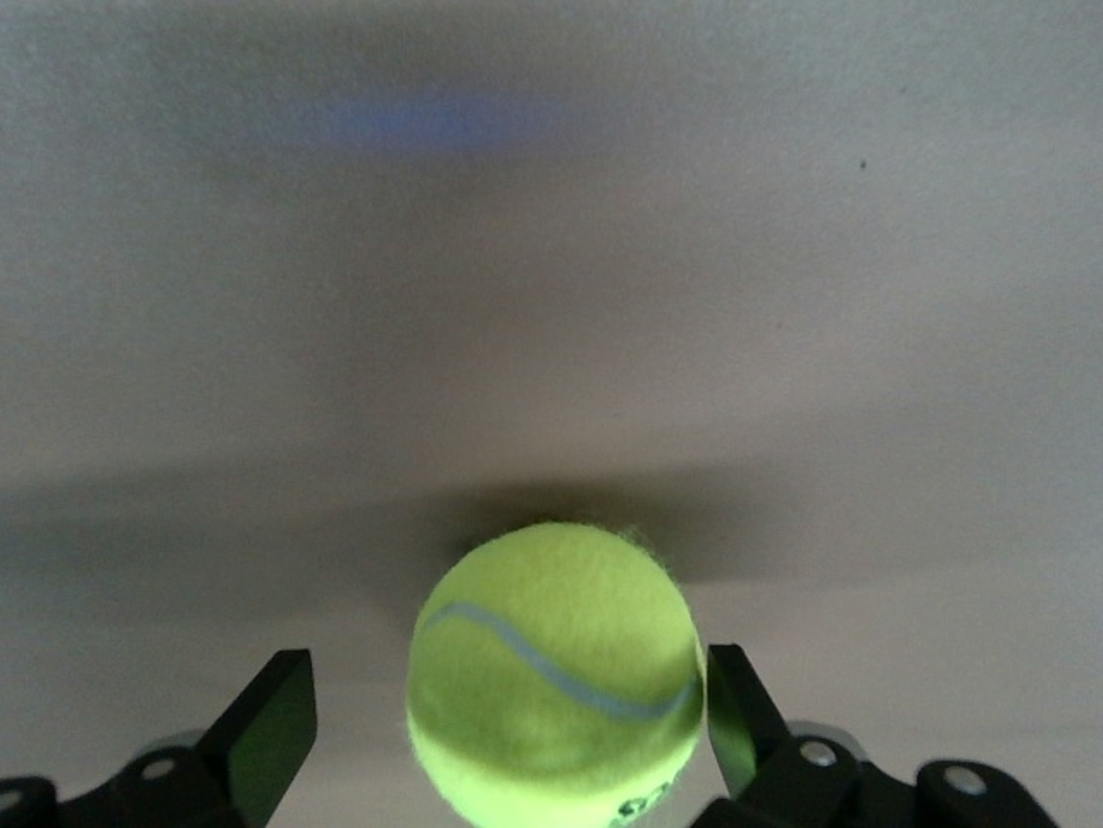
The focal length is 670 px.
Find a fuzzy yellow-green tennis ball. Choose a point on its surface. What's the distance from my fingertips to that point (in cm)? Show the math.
Where the fingertips would meet: pixel (511, 659), depth ≈ 16.4 cm
Fuzzy yellow-green tennis ball: pixel (557, 689), depth ≈ 12.5 cm
Ahead = object depth - fingertip depth = 12.5 - 16.4 = -3.9 cm
Right of the fingertips ≈ 1.1 cm
Down from the fingertips ≈ -0.9 cm
Total distance = √(ahead² + right² + down²) = √((-3.9)² + 1.1² + (-0.9)²) = 4.2 cm
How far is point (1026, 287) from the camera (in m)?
0.14
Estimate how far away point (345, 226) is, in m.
0.13
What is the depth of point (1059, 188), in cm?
12.7
